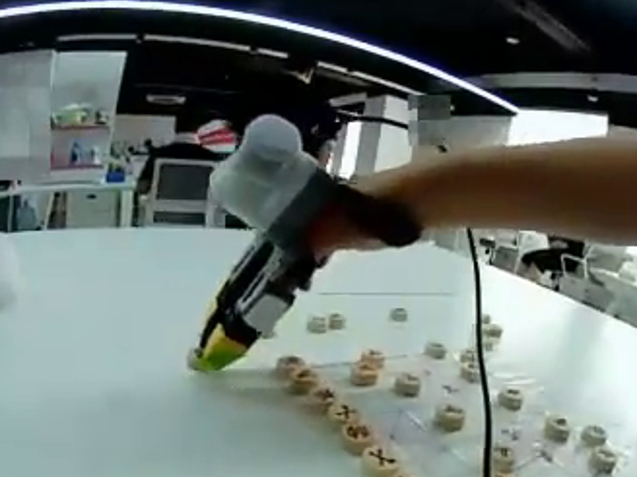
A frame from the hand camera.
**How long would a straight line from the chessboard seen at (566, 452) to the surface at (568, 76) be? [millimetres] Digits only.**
4633

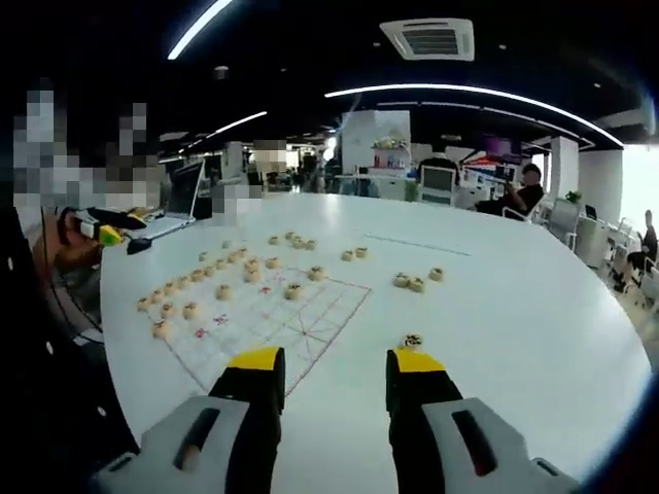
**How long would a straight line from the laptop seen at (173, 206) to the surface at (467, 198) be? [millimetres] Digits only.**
3045

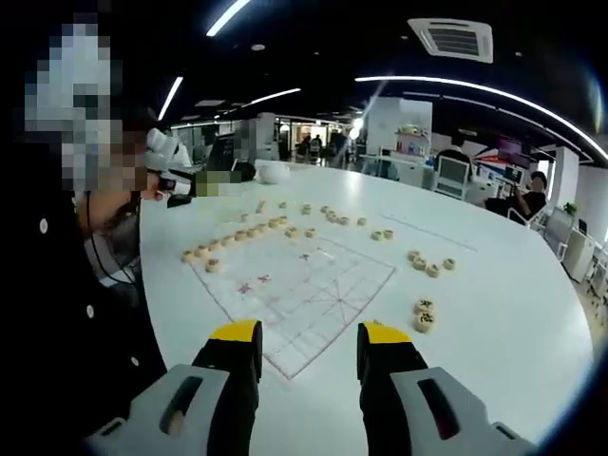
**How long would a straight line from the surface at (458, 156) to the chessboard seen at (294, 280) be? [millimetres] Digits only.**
2700

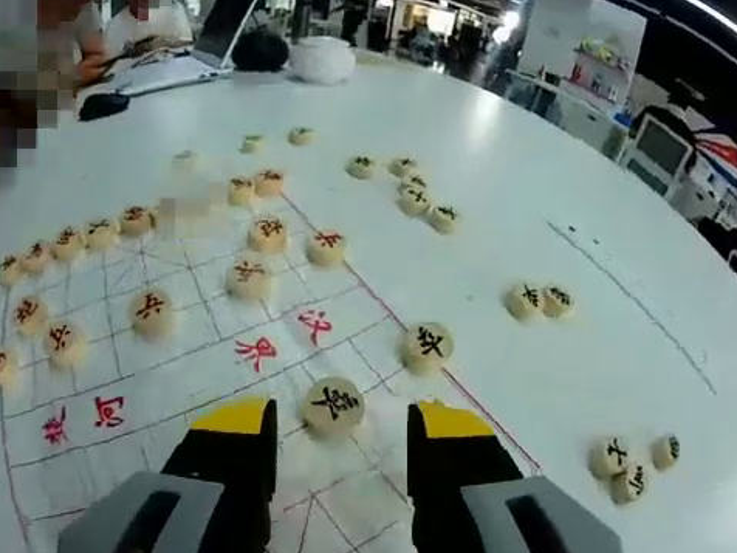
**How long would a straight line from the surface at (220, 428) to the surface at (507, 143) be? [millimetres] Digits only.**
542

